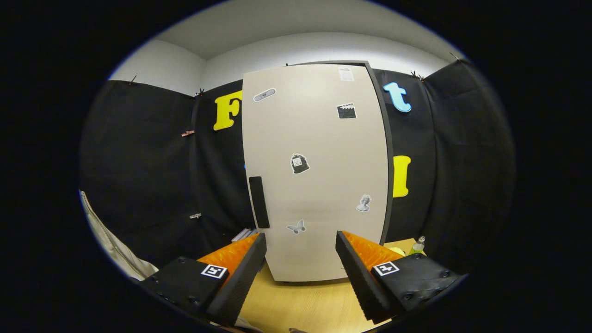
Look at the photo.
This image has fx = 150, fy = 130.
Prompt: How far from the camera would you say the shoe cabinet door seen at (317, 170) is? Roughly is fine.
Response: 31 cm.

Prompt: distance the shoe cabinet door seen at (317, 170) and the spot at pixel (416, 237)
Roughly is fine.
Response: 105 cm.

Prompt: Is the spot at pixel (416, 237) farther from the camera than the spot at pixel (267, 119), or is it the other way around?
Response: The spot at pixel (416, 237).

Prompt: Let me check the distance from the spot at pixel (310, 77) to the spot at pixel (286, 106). Roughly is fine.
Response: 10 cm.

Prompt: What distance is the spot at pixel (292, 224) from the camera at? Roughly is fine.
Response: 33 cm.

Prompt: What's the depth of the spot at pixel (372, 186) in this frame? Roughly is fine.
Response: 30 cm.

Prompt: What depth would a depth sensor at the camera report for the spot at pixel (298, 144)? Roughly is fine.
Response: 30 cm.

